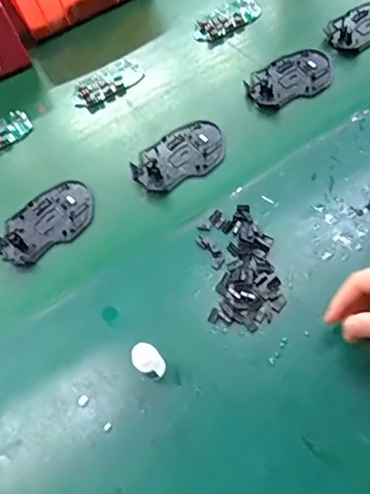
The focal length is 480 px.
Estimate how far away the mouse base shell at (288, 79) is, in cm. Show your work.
Edge pixels: (246, 95), (331, 65)
True size ~ 11.3 cm
Size in the image = sqrt((331 - 246)**2 + (95 - 65)**2) = 90 px
Depth = focal length * true size / size in the image = 480 * 11.3 / 90 = 60.3 cm
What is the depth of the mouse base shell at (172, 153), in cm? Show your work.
Edge pixels: (134, 180), (223, 136)
True size ~ 11.7 cm
Size in the image = sqrt((223 - 134)**2 + (180 - 136)**2) = 99 px
Depth = focal length * true size / size in the image = 480 * 11.7 / 99 = 56.7 cm
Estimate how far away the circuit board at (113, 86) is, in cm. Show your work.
Edge pixels: (74, 105), (141, 67)
True size ~ 10.2 cm
Size in the image = sqrt((141 - 74)**2 + (105 - 67)**2) = 77 px
Depth = focal length * true size / size in the image = 480 * 10.2 / 77 = 63.6 cm
